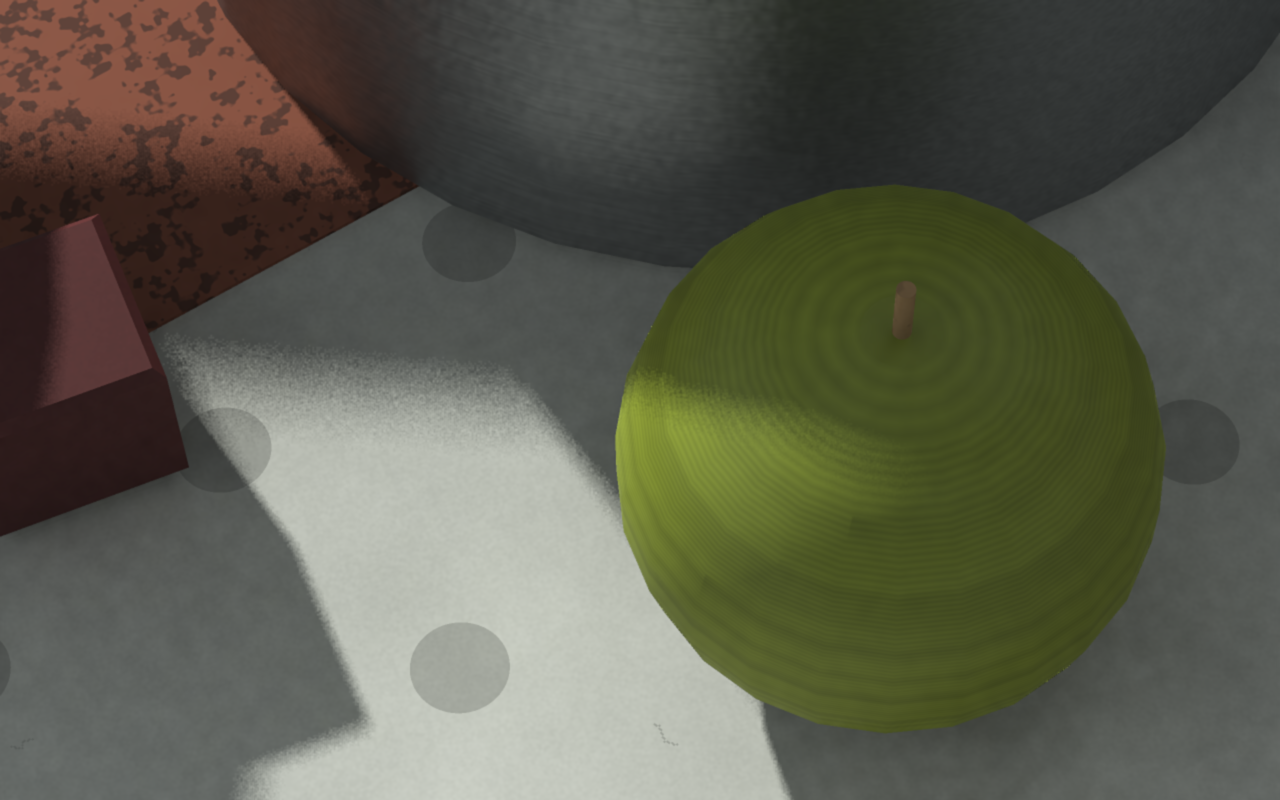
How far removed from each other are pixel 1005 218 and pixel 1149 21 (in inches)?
1.92

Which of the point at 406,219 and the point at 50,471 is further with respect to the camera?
the point at 406,219

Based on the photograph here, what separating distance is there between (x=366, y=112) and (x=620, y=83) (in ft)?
0.180

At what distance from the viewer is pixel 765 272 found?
0.471 meters

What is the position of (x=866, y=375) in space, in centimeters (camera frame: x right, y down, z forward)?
(2.8, -0.3, 45.8)

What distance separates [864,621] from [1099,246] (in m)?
0.107

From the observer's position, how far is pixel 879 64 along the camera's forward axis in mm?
496

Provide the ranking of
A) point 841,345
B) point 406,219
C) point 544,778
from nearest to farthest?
point 841,345
point 544,778
point 406,219

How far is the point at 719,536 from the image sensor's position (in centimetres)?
46.4

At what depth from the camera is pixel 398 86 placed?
528mm

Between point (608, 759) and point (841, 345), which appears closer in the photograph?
point (841, 345)

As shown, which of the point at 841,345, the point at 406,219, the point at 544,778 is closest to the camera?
the point at 841,345

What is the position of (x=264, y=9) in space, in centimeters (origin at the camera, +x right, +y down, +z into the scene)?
(-5.6, -5.8, 54.3)

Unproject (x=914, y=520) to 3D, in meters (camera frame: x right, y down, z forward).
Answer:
(0.034, 0.015, 0.455)

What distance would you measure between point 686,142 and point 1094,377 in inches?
3.02

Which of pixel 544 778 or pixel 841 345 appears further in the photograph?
pixel 544 778

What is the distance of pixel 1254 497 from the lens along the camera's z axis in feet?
1.723

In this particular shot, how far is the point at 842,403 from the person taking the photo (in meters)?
0.458

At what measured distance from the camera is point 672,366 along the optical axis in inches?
18.59

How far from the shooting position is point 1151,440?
0.475m

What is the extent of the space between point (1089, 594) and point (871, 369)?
4.2 centimetres

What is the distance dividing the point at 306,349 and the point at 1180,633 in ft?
0.439

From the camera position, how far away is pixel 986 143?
521 millimetres
